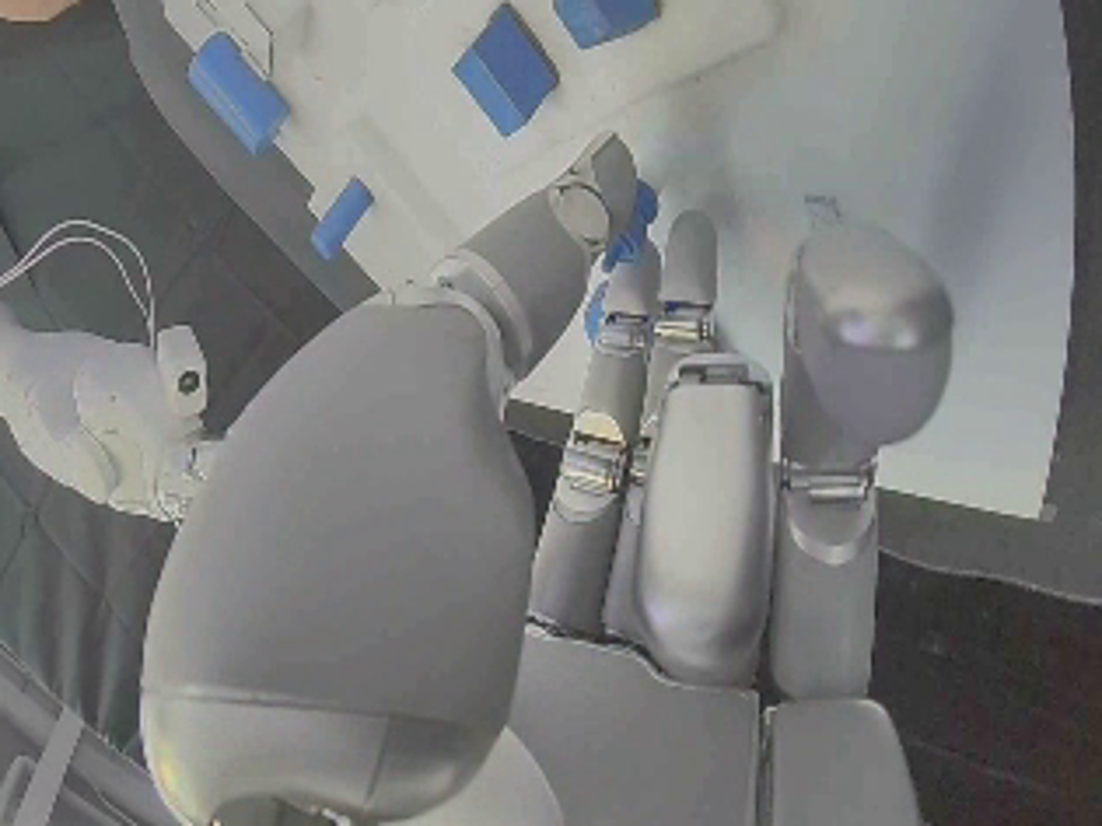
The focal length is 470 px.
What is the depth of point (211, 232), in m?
1.05
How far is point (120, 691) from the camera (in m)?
0.93
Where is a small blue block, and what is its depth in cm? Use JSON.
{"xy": [509, 75], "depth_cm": 11.3}
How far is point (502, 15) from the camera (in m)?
0.11
